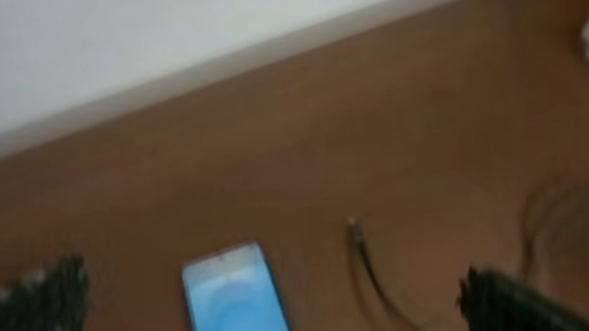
The displacement from the fingertips to the phone at column 241, row 330 in the end-effector frame is 0.035 m to the left, 0.222 m down and 0.168 m forward.
